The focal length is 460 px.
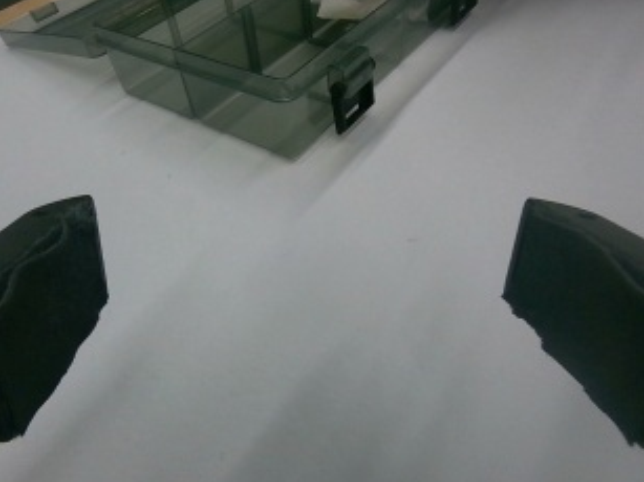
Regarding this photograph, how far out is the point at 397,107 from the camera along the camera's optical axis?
0.746 feet

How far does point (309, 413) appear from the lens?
131mm

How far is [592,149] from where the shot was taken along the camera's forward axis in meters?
0.198

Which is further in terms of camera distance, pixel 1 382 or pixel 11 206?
pixel 11 206

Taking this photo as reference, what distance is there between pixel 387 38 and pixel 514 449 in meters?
0.184

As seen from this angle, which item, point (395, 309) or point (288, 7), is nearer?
point (395, 309)

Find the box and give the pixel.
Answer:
(250, 57)

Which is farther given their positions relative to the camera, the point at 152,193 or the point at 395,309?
the point at 152,193

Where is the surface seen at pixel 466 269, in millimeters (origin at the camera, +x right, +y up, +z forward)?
(49, -10, 162)

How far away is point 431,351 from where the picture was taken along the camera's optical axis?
14.3 centimetres

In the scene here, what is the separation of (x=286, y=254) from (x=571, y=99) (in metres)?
0.155

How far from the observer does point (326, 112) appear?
8.10 inches

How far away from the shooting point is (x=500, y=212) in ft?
0.585

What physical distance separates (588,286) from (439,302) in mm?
76

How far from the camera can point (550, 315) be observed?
8.8 centimetres

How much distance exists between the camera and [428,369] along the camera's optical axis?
0.139m

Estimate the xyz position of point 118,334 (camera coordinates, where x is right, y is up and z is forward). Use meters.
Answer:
(-0.070, -0.032, 0.151)

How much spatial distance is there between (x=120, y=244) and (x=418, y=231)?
0.386ft
